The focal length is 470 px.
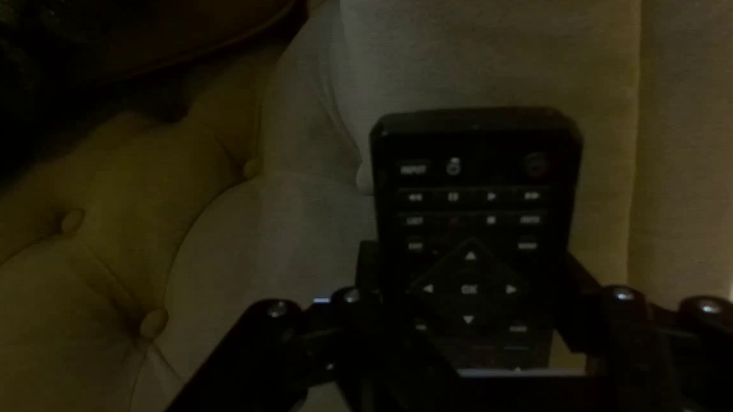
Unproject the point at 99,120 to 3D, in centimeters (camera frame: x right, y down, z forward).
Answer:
(-23.1, -7.4, 41.2)

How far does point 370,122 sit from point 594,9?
85 mm

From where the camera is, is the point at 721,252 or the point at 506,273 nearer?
the point at 506,273

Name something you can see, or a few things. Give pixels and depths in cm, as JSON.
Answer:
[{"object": "remote control", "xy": [475, 226], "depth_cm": 13.2}]

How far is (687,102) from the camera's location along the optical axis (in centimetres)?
18.4

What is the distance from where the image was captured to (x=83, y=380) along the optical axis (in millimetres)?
264

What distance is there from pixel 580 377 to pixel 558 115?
67mm

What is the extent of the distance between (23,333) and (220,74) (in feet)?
0.771

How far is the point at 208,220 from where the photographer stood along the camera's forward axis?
0.316m

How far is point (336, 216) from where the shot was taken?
25.1cm

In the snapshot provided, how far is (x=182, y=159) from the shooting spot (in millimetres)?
355

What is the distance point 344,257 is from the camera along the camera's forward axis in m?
0.235

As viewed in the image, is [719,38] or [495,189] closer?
[495,189]

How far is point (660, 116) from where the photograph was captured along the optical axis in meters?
0.187

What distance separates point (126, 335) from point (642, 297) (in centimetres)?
28.2

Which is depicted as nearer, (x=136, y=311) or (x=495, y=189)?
(x=495, y=189)

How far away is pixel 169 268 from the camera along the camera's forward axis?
0.311m

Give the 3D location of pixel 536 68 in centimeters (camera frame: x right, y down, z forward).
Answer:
(5.3, -4.3, 14.6)
